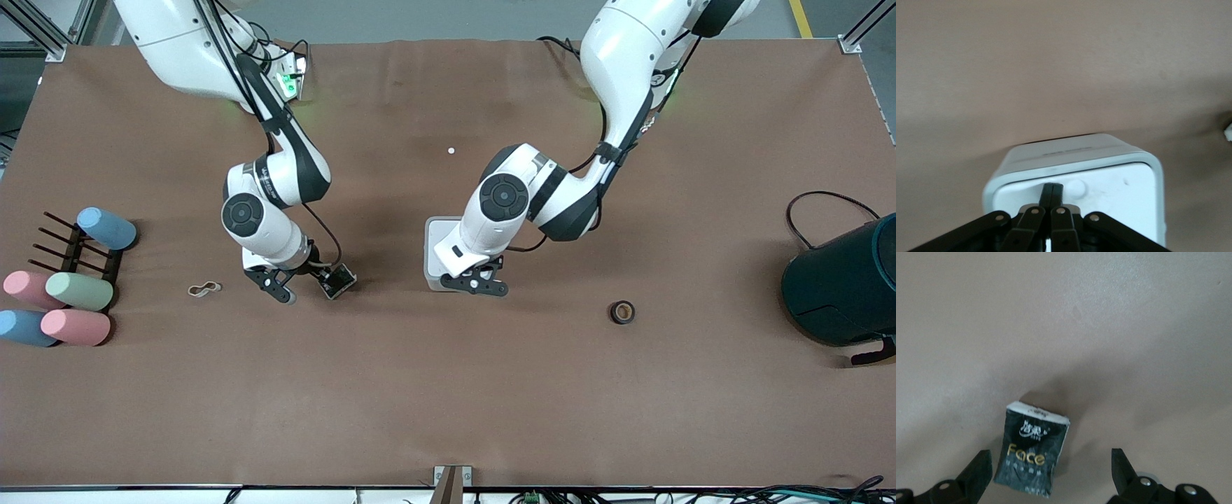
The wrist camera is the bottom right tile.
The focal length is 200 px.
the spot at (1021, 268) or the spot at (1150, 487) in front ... spot at (1150, 487)
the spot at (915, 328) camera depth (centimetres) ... 17.7
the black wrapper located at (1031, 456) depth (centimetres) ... 16.5
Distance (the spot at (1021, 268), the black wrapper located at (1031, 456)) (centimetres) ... 15.2
